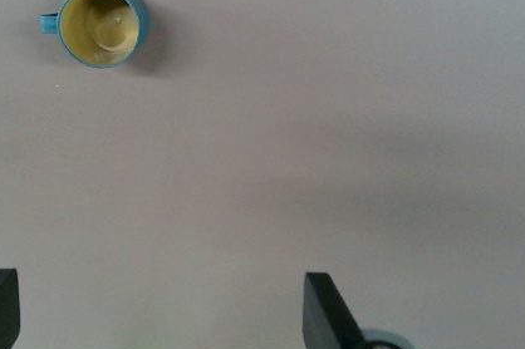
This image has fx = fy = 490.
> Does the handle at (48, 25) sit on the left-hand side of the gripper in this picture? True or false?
true
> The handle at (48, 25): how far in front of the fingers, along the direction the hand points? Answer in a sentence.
The fingertips would draw even with the handle at (48, 25) after a forward move of 35.0 centimetres.
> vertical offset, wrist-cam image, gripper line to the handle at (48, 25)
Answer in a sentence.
To bring the jaws onto the handle at (48, 25) vertically in the wrist view, the gripper should travel 10.3 centimetres up.
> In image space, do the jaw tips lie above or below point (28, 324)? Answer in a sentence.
The jaw tips appear above point (28, 324) in the camera image.
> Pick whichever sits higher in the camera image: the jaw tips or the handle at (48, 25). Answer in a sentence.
In the camera image, the handle at (48, 25) appears higher than the jaw tips.
